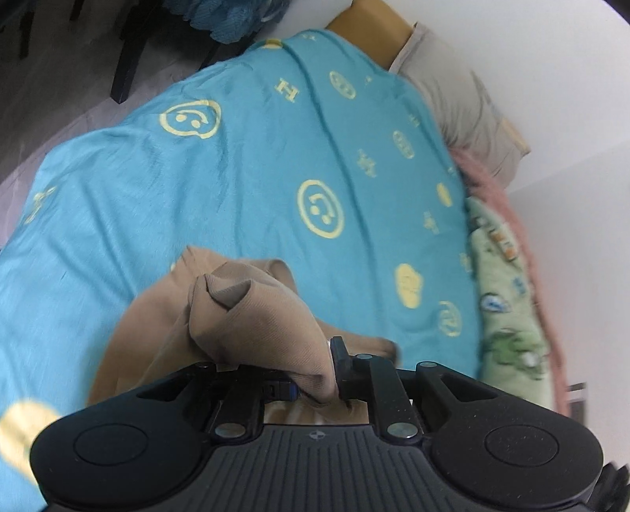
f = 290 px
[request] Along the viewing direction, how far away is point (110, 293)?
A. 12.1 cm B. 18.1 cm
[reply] B
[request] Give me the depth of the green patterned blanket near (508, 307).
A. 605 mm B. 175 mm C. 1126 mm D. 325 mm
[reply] A
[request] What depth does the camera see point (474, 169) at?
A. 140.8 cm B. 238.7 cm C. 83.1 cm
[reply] C
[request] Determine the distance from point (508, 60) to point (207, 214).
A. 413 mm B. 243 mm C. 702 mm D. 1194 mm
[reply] D
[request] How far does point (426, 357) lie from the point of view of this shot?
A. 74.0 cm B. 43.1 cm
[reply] B
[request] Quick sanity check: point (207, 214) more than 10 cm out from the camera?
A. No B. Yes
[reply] B
